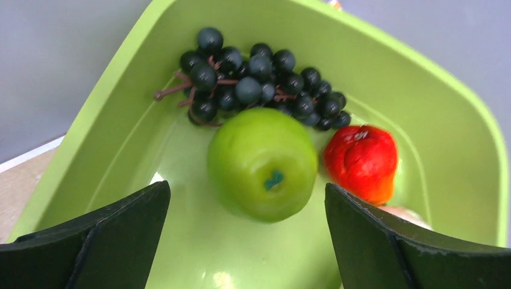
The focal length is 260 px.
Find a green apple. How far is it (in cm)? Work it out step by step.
Pixel: (261, 150)
Edges: (212, 138), (312, 188)
Apparent span = √((312 − 212)² + (188 − 138)²) = 112 px
Physical span ≈ 7.4 cm
Distance = focal length × physical span ÷ apparent span = 260 × 7.4 ÷ 112 = 17.2 cm
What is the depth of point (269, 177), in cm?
15.5
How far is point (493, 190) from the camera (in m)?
0.19
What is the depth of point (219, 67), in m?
0.19
